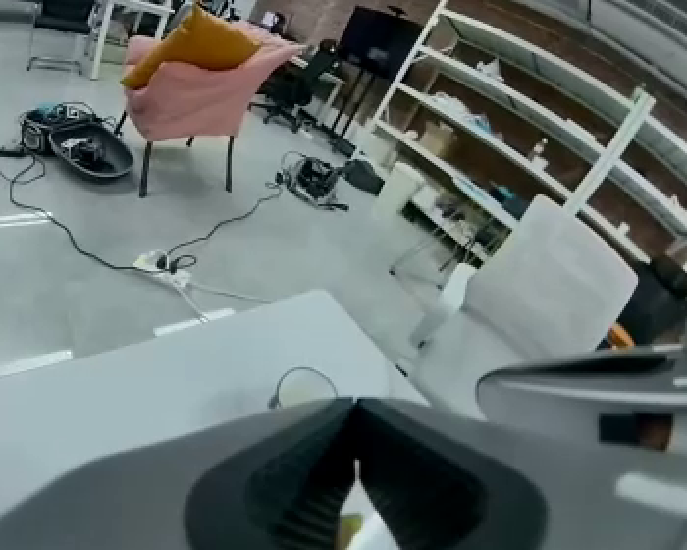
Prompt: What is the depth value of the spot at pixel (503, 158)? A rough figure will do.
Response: 251 cm.

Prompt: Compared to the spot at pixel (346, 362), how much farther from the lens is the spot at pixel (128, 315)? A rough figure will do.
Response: 27 cm.

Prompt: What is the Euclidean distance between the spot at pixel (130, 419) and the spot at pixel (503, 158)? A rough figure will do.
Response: 314 cm.

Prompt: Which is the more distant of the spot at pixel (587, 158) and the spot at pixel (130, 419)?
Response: The spot at pixel (587, 158).

